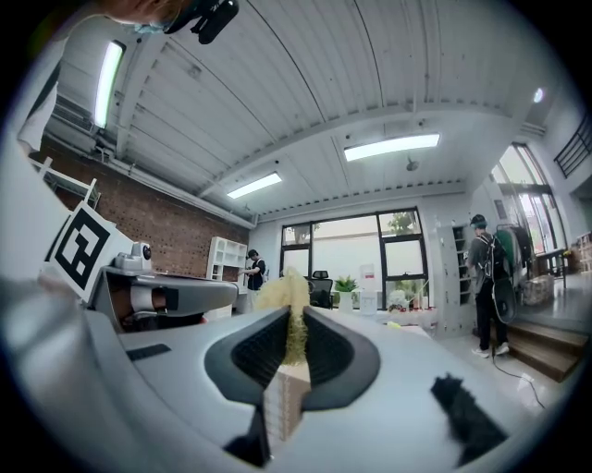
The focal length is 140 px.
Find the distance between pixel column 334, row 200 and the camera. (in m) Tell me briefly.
It's roughly 3.22 metres from the lens.
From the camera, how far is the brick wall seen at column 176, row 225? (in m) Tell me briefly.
2.46 metres or so.
